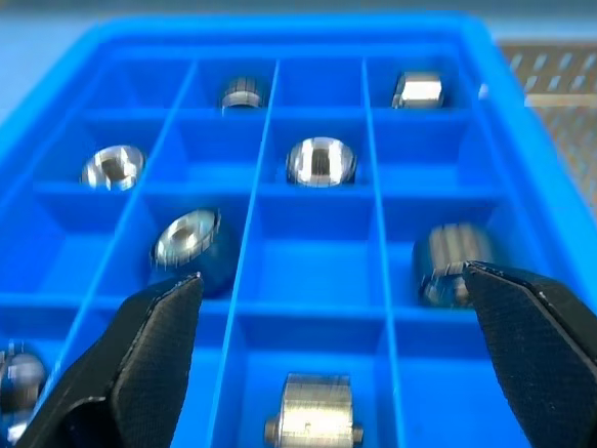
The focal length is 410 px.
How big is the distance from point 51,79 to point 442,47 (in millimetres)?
204

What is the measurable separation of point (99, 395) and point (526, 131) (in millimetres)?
170

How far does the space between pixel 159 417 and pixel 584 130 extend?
0.953ft

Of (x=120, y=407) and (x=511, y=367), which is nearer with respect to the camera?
(x=120, y=407)

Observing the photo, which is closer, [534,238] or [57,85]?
[534,238]

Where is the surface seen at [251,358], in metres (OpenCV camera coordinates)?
(-0.018, 0.052, 0.154)

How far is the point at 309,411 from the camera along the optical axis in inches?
4.88

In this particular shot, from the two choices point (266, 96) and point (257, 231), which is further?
point (266, 96)

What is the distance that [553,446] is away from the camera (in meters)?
0.069

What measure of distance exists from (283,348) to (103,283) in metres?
0.070

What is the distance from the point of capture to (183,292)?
90mm

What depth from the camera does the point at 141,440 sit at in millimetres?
66

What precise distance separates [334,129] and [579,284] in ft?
0.410

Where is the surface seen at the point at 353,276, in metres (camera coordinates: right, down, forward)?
(0.025, 0.023, 0.181)

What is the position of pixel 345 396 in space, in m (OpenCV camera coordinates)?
(0.015, 0.054, 0.126)

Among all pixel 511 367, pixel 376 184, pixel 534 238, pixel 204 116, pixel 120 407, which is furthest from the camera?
pixel 204 116

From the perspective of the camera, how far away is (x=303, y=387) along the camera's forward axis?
0.129 metres

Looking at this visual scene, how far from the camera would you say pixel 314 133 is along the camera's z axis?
0.204 metres

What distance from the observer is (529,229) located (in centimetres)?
14.1

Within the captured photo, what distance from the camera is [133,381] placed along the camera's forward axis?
64mm

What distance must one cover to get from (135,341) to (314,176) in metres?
0.132

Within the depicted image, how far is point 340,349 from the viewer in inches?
5.93

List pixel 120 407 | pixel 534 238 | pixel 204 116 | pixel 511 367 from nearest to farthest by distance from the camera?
pixel 120 407 < pixel 511 367 < pixel 534 238 < pixel 204 116
